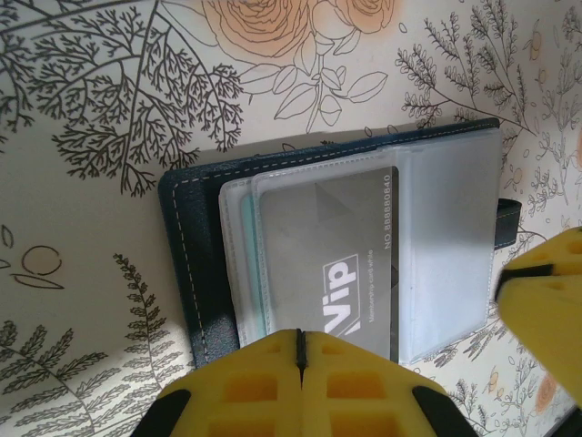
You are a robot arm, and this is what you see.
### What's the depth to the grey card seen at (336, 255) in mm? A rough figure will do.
about 116 mm

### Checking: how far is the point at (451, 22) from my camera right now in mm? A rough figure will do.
about 143 mm

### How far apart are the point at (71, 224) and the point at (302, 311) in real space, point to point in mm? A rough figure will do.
about 70 mm

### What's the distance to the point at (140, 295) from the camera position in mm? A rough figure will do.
about 95 mm

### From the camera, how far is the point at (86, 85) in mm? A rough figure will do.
about 80 mm

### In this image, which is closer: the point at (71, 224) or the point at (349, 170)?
the point at (71, 224)

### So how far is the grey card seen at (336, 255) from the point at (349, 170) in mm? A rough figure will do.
about 28 mm

